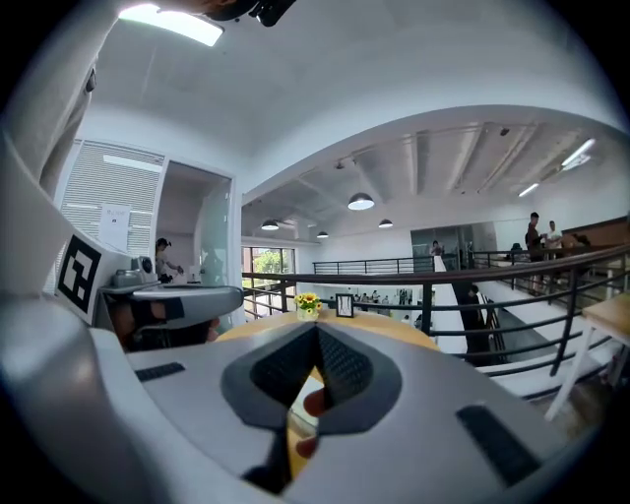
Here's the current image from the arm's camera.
- Find the distance between the surface at (324, 149) and the camera. Report lengths in meters.
- Roughly 1.11 meters.
- How far off is the surface at (224, 178) from whoever took this picture, in meters?
- Roughly 1.64 meters.
- The surface at (283, 142) or the surface at (345, 116): which one is nearer the camera?
- The surface at (345, 116).
- depth from camera for the surface at (261, 141)
Report lengths in meters.
- Roughly 1.77 meters.
- What's the z-distance of the surface at (273, 131) from the camera, in meters?
- Roughly 1.63 meters.
- What's the depth of the surface at (228, 200) in this frame, in meters?
- Roughly 1.66 meters.
